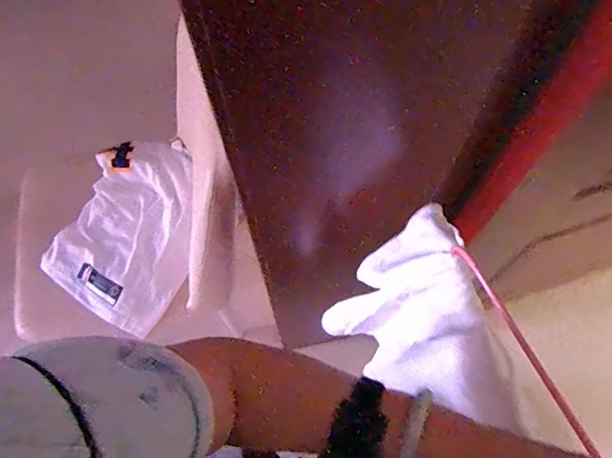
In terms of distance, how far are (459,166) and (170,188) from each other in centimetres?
62.6

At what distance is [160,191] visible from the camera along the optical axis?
1.02m

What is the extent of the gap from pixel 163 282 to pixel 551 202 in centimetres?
74.2

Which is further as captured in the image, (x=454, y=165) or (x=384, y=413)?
(x=454, y=165)

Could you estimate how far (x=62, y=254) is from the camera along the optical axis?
3.253ft

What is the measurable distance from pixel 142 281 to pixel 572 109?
814 mm

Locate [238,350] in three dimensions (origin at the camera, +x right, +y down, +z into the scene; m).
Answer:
(-0.054, 0.097, 0.380)

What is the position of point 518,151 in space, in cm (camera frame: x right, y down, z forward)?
(28.9, -10.5, 65.7)

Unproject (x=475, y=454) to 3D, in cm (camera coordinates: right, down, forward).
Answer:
(12.0, 16.0, 34.1)

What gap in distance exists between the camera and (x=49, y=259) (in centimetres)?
98.5

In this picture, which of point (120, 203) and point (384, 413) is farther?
point (120, 203)

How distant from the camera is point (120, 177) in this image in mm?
1025

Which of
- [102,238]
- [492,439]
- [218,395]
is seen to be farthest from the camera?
[102,238]

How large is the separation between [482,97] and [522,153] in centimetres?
11.6

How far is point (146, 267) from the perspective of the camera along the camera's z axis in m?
0.99

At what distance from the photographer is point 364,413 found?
1.194 ft

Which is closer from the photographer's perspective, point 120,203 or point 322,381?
point 322,381

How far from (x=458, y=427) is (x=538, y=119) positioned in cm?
44.8

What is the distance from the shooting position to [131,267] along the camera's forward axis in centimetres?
98.3

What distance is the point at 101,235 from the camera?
100.8 cm

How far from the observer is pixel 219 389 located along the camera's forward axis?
376 mm

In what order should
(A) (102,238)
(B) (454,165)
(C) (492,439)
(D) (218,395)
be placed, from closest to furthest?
1. (C) (492,439)
2. (D) (218,395)
3. (B) (454,165)
4. (A) (102,238)

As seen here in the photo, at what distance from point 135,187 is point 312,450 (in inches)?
30.84
